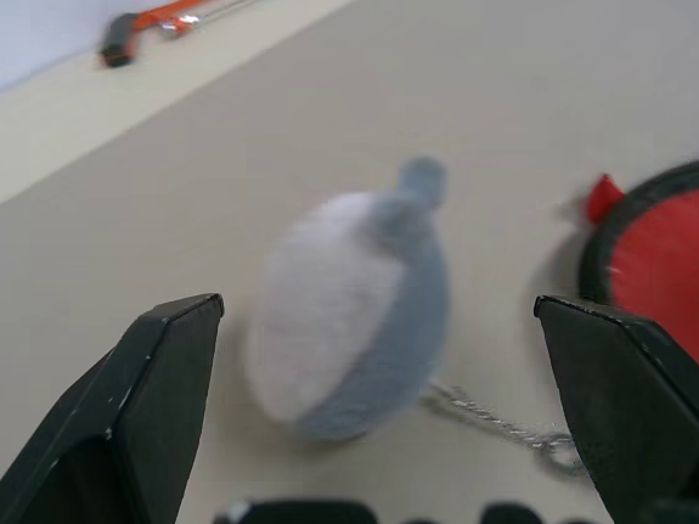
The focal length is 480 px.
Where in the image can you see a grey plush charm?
[354, 316]

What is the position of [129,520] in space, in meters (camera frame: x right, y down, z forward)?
(-0.030, 0.035, 0.063)

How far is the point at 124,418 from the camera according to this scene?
2.35 inches

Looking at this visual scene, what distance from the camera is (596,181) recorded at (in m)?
0.230

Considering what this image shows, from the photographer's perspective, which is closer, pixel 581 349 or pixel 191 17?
pixel 581 349

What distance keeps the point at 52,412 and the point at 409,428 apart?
12.4cm

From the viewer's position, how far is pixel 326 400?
0.556 feet

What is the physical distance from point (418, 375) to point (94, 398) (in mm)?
130

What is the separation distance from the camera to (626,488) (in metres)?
0.073

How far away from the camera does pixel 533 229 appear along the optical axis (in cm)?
21.5

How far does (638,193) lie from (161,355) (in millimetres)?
220

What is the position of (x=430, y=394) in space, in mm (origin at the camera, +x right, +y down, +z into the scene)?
(29, 47, 170)

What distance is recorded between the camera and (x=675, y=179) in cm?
21.8

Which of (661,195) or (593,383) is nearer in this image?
(593,383)

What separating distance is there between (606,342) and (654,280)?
0.440 ft

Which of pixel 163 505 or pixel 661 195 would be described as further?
pixel 661 195

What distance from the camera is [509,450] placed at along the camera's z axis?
15.5 cm

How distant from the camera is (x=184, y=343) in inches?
3.11
